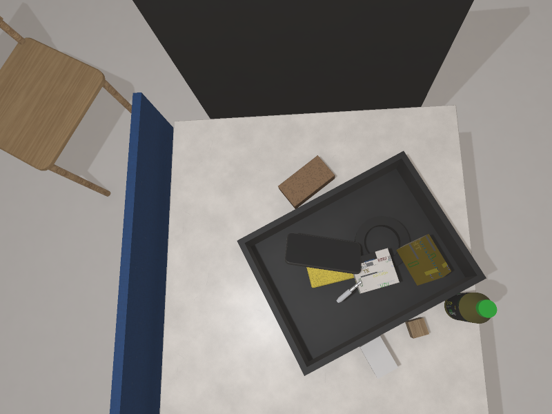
distance from camera to the box at (376, 271), in centimetres?
Answer: 84.1 cm
What depth would a depth sensor at the camera report for the bottle at (470, 308), in centimetres?
Answer: 73.5 cm
Say the depth of the surface at (330, 62). Use centimetres.
Answer: 107.9 cm
Report the depth value at the surface at (212, 175). Use centimetres.
Answer: 99.2 cm
Find which of the surface at (148, 203) and the surface at (477, 250) lies farther from the camera.
Answer: The surface at (477, 250)
Report the depth value at the surface at (410, 241). Use centimetres.
Answer: 90.2 cm
